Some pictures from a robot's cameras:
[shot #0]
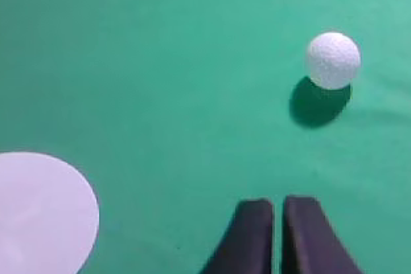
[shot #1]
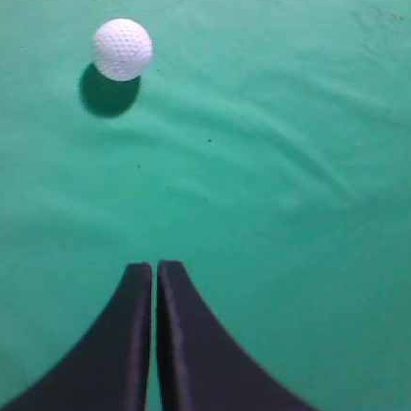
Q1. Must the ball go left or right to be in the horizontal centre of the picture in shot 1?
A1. right

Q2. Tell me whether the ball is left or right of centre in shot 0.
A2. right

